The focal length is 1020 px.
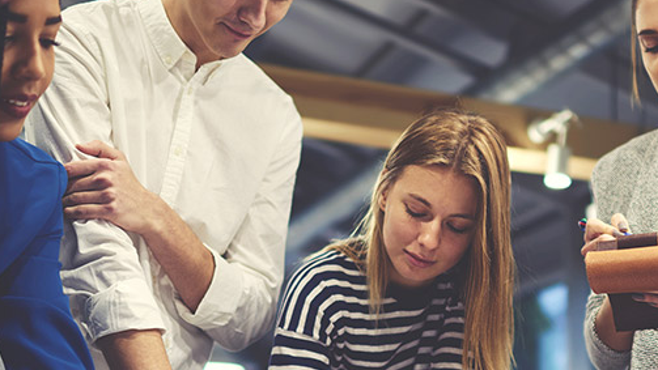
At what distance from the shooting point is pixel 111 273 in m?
1.50

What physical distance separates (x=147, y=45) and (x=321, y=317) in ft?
1.89

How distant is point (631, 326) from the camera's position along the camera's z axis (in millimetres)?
1452

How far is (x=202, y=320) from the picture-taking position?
5.55 ft

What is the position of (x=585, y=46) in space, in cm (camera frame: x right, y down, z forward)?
(126, -68, 500)

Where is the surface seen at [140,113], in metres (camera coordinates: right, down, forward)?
(-0.32, -0.12, 1.80)

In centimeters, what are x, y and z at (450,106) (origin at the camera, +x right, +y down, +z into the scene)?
(24, -15, 203)

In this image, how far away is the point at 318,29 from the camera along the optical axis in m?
6.56

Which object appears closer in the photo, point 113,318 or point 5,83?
point 5,83

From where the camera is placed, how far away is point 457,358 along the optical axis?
1755 mm

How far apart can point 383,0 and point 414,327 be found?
426 centimetres

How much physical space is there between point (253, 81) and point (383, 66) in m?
4.71

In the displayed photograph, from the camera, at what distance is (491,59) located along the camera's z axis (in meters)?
6.03

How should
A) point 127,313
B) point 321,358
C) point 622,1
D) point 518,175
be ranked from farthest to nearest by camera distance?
1. point 518,175
2. point 622,1
3. point 321,358
4. point 127,313

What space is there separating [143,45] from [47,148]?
28cm

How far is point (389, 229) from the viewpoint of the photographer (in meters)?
1.81

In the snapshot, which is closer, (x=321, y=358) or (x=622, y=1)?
(x=321, y=358)

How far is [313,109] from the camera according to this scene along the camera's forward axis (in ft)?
15.8

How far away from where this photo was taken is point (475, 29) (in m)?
5.65

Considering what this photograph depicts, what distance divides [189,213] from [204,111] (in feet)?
0.67

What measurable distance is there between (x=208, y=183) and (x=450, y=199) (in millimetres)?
433

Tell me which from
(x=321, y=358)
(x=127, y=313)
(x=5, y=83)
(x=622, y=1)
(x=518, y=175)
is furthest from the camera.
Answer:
(x=518, y=175)
